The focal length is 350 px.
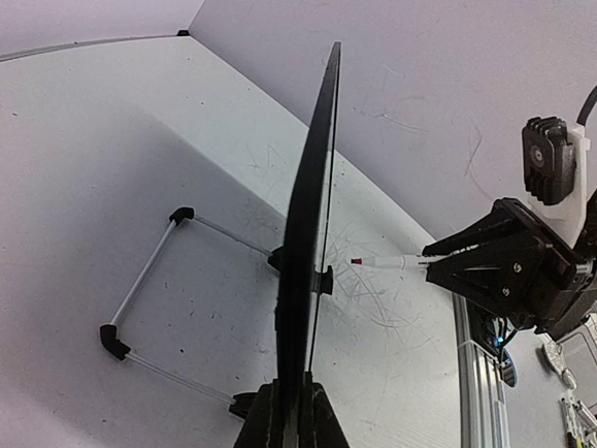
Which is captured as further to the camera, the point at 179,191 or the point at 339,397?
the point at 179,191

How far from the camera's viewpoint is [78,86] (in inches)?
13.48

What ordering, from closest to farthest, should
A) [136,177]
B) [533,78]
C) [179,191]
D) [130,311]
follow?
[130,311] < [136,177] < [179,191] < [533,78]

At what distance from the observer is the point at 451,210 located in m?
0.684

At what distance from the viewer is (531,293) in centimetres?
21.1

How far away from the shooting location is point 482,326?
1.729ft

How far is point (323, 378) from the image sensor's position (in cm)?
29.3

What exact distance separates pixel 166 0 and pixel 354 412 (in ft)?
2.284

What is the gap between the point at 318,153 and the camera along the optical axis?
3.05 inches

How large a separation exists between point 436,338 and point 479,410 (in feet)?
0.402

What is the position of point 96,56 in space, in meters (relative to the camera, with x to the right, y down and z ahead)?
(-0.286, -0.236, 0.401)

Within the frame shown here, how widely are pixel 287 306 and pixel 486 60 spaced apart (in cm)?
67.3

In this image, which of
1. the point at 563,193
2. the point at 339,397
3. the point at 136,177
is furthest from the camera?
the point at 136,177

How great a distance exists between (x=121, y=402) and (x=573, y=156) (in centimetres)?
32.5

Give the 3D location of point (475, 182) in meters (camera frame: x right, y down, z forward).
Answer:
(0.359, -0.083, 0.645)

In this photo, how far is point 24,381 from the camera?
150 mm

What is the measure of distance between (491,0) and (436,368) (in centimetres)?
62.4

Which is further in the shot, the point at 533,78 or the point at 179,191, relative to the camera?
the point at 533,78

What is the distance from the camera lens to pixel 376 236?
1.757 ft

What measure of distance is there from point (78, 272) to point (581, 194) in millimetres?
356

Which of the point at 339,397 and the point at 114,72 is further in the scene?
the point at 114,72

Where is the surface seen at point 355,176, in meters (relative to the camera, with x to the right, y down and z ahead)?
(0.106, -0.089, 0.644)

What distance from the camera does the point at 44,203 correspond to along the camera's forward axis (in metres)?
0.233
